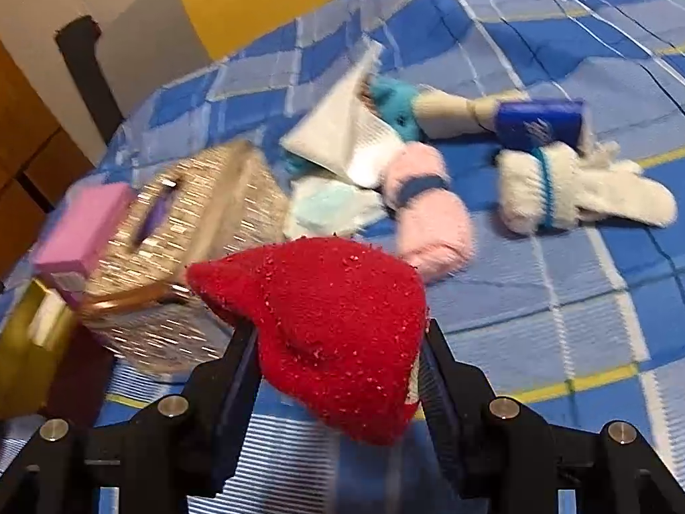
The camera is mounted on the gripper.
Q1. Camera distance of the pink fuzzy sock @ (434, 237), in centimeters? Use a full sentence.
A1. The camera sees the pink fuzzy sock @ (434, 237) at a depth of 25.2 centimeters.

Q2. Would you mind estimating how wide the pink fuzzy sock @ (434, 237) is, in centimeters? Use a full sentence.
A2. For the pink fuzzy sock @ (434, 237), the width is 4.5 centimeters.

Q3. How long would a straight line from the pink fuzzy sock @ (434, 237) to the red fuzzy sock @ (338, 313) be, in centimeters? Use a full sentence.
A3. The distance from the pink fuzzy sock @ (434, 237) to the red fuzzy sock @ (338, 313) is 16.6 centimeters.

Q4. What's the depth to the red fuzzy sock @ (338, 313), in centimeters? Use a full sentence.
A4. Relative to the camera, the red fuzzy sock @ (338, 313) sits at a depth of 9.8 centimeters.

